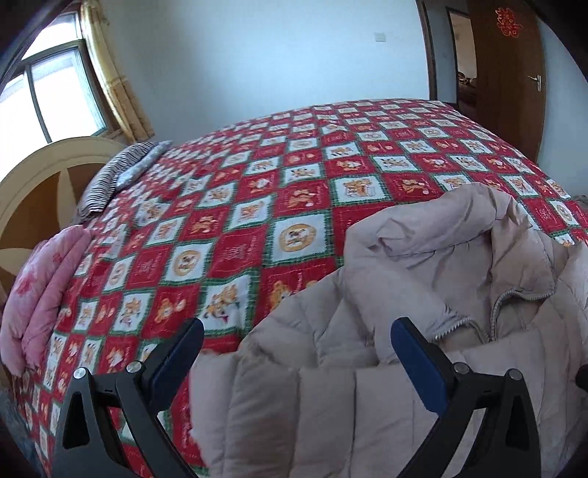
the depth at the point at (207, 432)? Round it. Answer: It's about 13 cm away.
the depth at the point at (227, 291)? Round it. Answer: It's about 28 cm away.
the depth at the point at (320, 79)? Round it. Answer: It's about 148 cm away.
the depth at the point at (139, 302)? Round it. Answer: It's about 31 cm away.
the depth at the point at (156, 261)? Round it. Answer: It's about 36 cm away.
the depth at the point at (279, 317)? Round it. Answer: It's about 22 cm away.
